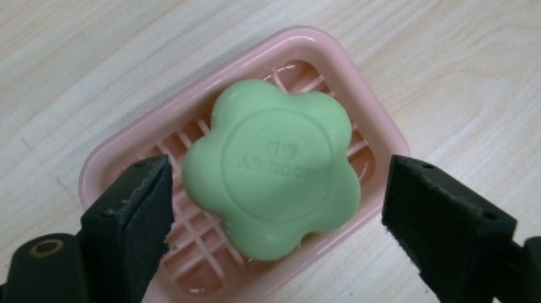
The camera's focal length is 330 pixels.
### For a two-finger grasp, how wide is the green flower-shaped soap at (273, 168) (cm)? Answer in a sentence.
For the green flower-shaped soap at (273, 168), the width is 6.0 centimeters.

### What is the distance between the camera and the pink slatted soap dish at (103, 162) (cm)? Answer in a sentence.
The scene depth at the pink slatted soap dish at (103, 162) is 13.3 centimeters.

### What depth does the camera see the green flower-shaped soap at (273, 168) at (cm)? Answer in a sentence.
The camera sees the green flower-shaped soap at (273, 168) at a depth of 11.3 centimeters.

### Taking depth into account, what's the distance between the pink slatted soap dish at (103, 162) and the green flower-shaped soap at (273, 168) (cm)? Answer in a sentence.
Taking depth into account, the pink slatted soap dish at (103, 162) and the green flower-shaped soap at (273, 168) are 7.0 centimeters apart.

